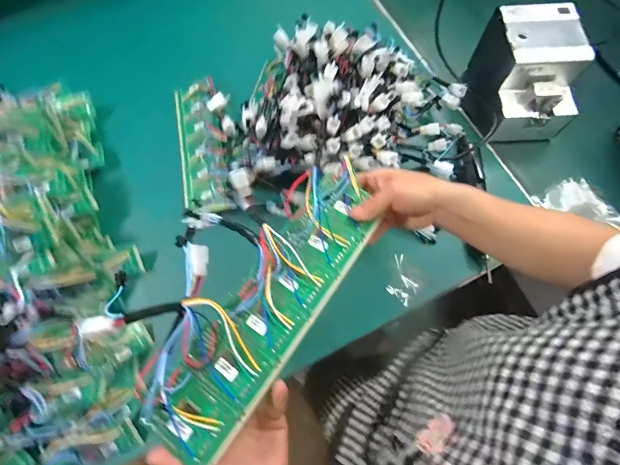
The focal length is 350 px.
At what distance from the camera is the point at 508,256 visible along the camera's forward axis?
364mm

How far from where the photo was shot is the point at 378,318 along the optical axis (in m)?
0.61

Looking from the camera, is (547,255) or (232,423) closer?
(232,423)

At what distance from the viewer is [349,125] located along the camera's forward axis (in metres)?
0.55

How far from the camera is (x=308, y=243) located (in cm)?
36.6

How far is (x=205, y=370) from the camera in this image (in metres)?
0.32

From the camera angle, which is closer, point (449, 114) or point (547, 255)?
point (547, 255)

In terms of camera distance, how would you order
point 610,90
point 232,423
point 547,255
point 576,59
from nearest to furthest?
point 232,423
point 547,255
point 576,59
point 610,90

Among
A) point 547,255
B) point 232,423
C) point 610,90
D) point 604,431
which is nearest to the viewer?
point 604,431

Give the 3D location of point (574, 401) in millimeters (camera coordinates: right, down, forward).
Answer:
(160, 102, 214)

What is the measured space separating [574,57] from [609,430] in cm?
55.7

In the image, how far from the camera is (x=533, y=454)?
0.21 meters

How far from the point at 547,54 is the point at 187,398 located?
65.8cm

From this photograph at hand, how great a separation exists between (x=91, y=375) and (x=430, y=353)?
0.47 meters

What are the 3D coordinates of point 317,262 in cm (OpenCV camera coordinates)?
(0.8, 2.9, 35.9)

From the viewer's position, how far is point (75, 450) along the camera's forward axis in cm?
49.4

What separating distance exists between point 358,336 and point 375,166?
0.29m

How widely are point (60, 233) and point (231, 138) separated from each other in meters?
0.30

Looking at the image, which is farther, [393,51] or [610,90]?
[610,90]

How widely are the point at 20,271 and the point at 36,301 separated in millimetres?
54

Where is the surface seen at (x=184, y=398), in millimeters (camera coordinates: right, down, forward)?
(-104, 137, 305)

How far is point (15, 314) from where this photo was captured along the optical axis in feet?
1.60

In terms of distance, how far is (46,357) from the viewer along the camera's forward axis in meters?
0.49
